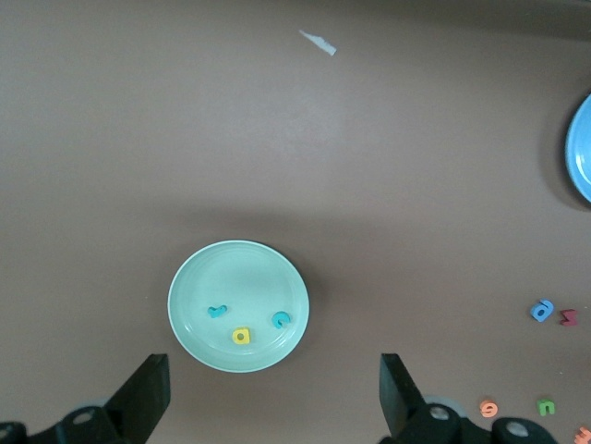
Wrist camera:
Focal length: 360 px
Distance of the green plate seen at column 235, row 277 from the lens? About 0.519 meters.
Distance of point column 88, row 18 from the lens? About 0.456 meters.
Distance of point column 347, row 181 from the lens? About 0.503 meters.
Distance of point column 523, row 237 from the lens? About 0.525 meters.
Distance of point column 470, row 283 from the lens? About 0.534 meters.
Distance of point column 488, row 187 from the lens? About 0.511 meters.
